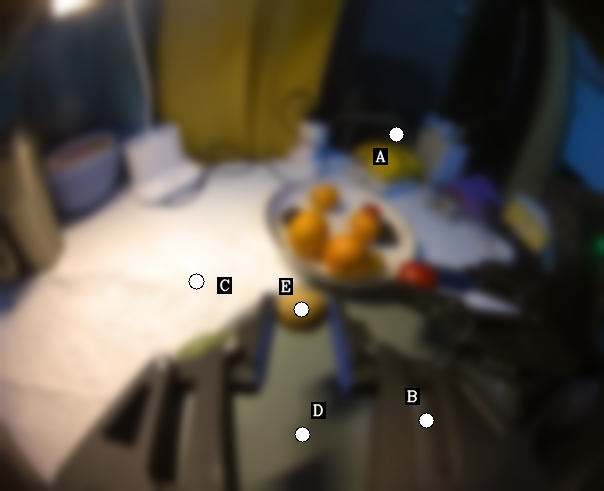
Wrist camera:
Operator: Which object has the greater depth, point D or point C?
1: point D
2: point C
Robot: 2: point C
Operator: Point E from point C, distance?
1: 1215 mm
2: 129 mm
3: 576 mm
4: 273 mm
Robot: 2: 129 mm
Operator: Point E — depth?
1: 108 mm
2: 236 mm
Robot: 1: 108 mm
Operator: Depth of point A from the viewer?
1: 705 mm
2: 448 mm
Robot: 2: 448 mm
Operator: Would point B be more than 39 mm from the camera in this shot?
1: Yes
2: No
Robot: 1: Yes
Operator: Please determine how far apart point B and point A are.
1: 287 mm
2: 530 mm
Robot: 2: 530 mm
